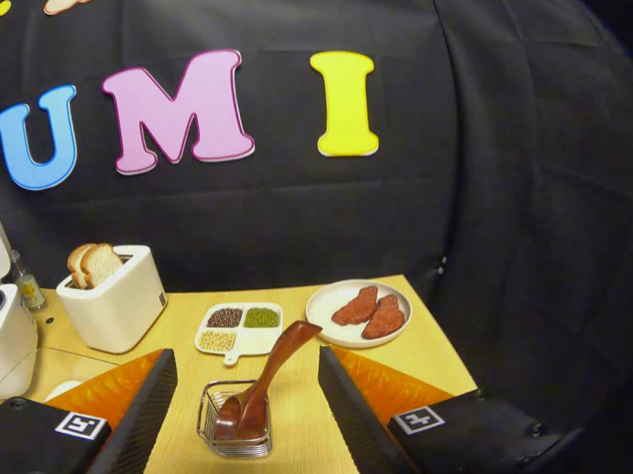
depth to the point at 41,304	49.2 cm.
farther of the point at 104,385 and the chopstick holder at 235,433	The chopstick holder at 235,433.
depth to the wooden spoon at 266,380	26.3 cm.
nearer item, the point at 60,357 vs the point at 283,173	The point at 60,357.
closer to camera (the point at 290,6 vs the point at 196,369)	The point at 196,369.
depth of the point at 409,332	46.5 cm.
